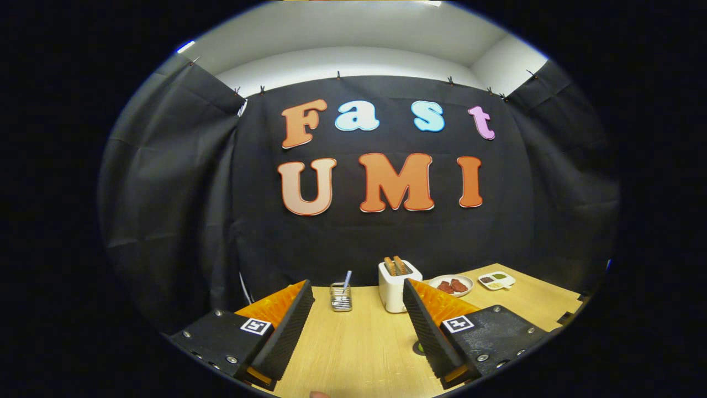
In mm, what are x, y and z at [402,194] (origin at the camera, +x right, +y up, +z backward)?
(197, 61, -783)

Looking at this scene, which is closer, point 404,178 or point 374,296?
point 374,296

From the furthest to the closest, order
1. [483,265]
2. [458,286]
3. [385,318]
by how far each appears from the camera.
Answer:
[483,265] → [458,286] → [385,318]

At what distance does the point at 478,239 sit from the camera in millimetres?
783

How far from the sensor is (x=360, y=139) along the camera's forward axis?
31.63 inches

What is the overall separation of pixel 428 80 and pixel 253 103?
1.133 m

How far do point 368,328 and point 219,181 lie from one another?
97.8cm

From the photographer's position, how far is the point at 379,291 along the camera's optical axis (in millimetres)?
636

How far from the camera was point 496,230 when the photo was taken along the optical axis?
2.580ft

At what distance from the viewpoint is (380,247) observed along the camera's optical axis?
0.778m

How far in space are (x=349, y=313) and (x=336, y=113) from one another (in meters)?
1.010

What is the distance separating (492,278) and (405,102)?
1100 millimetres

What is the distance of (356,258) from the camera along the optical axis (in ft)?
2.557

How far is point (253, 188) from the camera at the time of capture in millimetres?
804

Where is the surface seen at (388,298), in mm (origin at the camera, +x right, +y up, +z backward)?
(98, -337, -500)

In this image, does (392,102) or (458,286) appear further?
(392,102)

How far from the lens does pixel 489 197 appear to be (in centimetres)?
79.2

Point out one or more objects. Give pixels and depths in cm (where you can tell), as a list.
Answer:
- wooden table (353, 342)
- white toaster (396, 287): 47.5 cm
- small clear cup-like holder (341, 297)
- small divided sauce dish (496, 280): 55.1 cm
